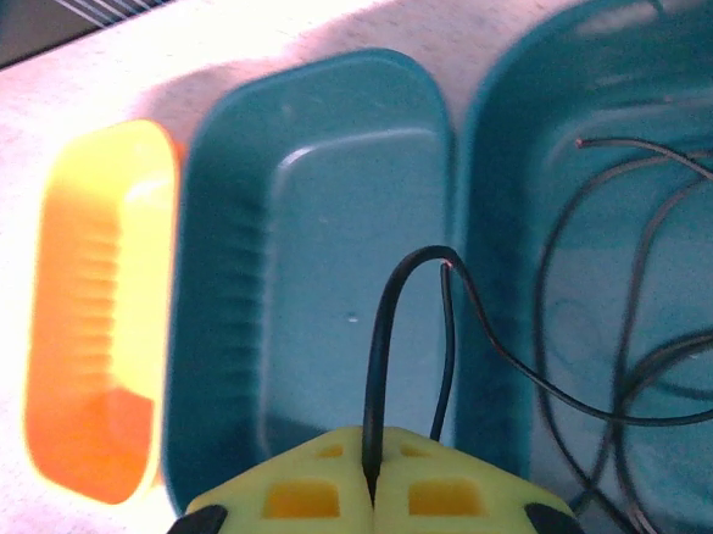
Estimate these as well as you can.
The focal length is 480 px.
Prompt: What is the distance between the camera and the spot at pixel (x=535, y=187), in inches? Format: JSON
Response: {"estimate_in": 8.9}

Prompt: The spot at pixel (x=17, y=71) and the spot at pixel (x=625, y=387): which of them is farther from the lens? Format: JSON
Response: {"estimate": "spot at pixel (x=17, y=71)"}

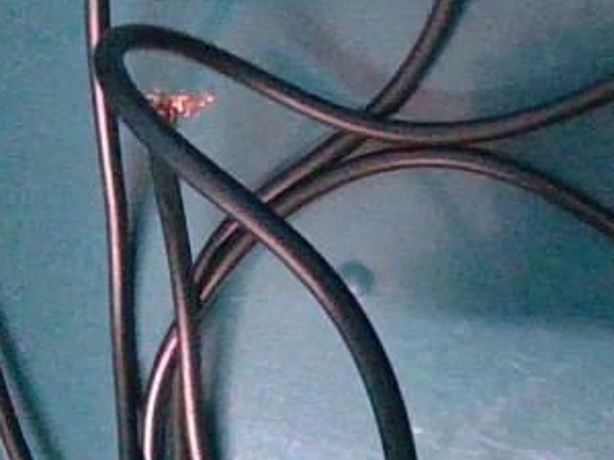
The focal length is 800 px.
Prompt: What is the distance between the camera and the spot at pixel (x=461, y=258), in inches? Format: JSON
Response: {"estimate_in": 4.5}

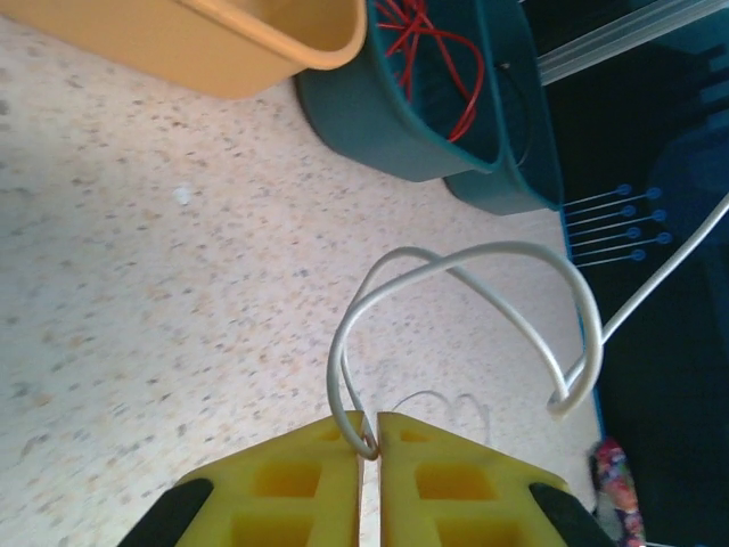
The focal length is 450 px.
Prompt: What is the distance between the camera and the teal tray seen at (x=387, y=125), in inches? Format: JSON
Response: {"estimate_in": 9.1}

